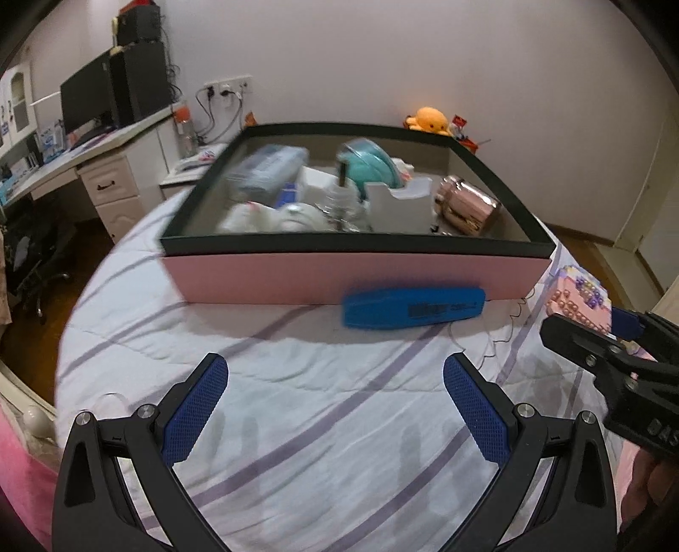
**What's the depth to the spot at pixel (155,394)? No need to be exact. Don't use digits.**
twelve centimetres

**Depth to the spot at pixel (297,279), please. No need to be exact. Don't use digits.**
sixteen centimetres

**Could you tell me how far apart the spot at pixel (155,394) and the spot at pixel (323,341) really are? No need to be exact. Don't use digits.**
eleven centimetres

